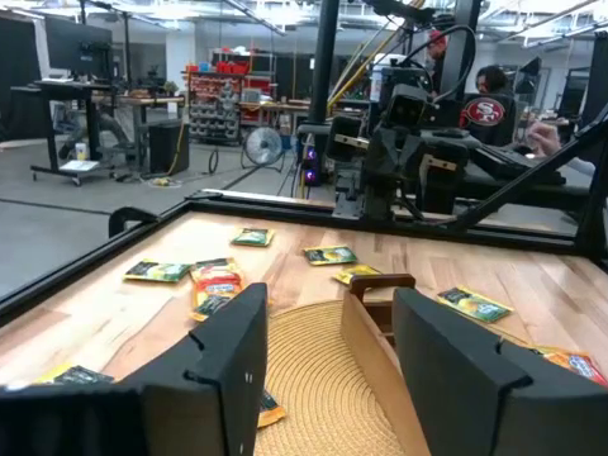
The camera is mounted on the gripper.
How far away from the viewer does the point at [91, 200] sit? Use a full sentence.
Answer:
The point at [91, 200] sits 2.94 meters from the camera.
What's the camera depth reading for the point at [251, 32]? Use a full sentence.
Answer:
The point at [251, 32] sits 4.41 meters from the camera.
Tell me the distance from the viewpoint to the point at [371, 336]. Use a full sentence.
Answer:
From where the picture was taken, the point at [371, 336] is about 0.35 meters away.
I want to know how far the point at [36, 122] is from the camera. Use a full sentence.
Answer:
From the lens, the point at [36, 122] is about 3.89 meters away.
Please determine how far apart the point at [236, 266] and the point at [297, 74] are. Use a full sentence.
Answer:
The point at [297, 74] lies at a distance from the point at [236, 266] of about 4.20 meters.
